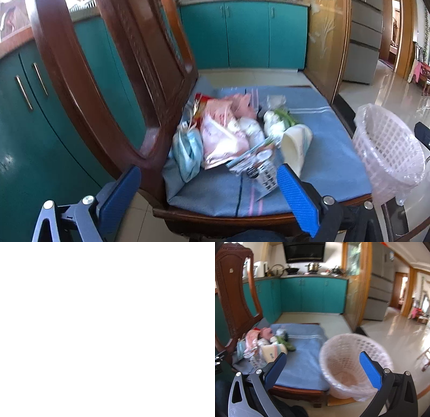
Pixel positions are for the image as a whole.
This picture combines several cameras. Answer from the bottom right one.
From the camera, how far is the white plastic basket located at 353,363? Answer: 1.4 ft.
Is the spot at pixel 269,339 or is the grey fridge located at 380,289 the farther one from the camera? Answer: The grey fridge located at 380,289.
What depth does the camera see the spot at pixel 341,310 at? Answer: 5.8 ft.
